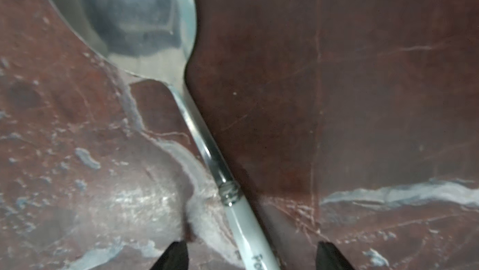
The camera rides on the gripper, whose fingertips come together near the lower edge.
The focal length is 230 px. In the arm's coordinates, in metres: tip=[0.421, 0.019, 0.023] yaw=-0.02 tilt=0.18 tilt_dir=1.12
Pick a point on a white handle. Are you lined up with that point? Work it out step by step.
White handle: pixel (259, 257)
Where the gripper would land: (252, 254)
Error right in the picture ≈ 0.003 m
Error up in the picture ≈ 0.001 m
Picture right, in the arm's axes = (cos(yaw), sin(yaw)) = (cos(-0.02), sin(-0.02)) = (1.000, -0.020)
Picture up, in the arm's axes = (-sin(yaw), cos(yaw)) = (0.020, 1.000)
Move = error right * picture right + error up * picture up = 0.003 * (1.000, -0.020) + 0.001 * (0.020, 1.000) = (0.003, 0.001) m
New position = tip + move = (0.421, 0.019) + (0.003, 0.001) = (0.424, 0.020) m
Length of the move = sqrt(0.003^2 + 0.001^2) = 0.003 m
Lined up (within 0.02 m)? 0.003 < 0.02, so yes
